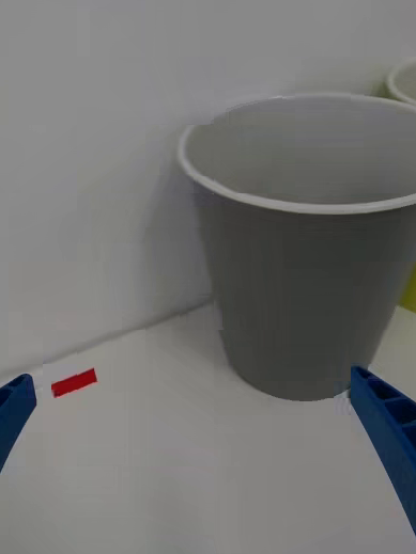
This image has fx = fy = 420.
Question: the camera and the surface at <187, 37> less than 80 centimetres apart?
a) No b) Yes
Answer: b

Question: what is distance of the surface at <85, 78> to the camera
a) 17.5 centimetres b) 54.7 centimetres c) 30.9 centimetres
Answer: c

Question: How far is the surface at <16, 269> from where the picture was taken?
a) 25.7 centimetres b) 37.4 centimetres
Answer: b

Question: Distance between the surface at <187, 37> and the surface at <233, 51> please
a) 2.9 centimetres b) 4.3 centimetres
Answer: b

Question: Compute the depth of the surface at <191, 305> in camera coordinates.
a) 50.8 centimetres b) 391.6 centimetres c) 100.3 centimetres d) 198.2 centimetres
Answer: a

Question: dist the surface at <211, 342> to the surface at <16, 269>?
a) 14.2 centimetres b) 21.7 centimetres
Answer: b

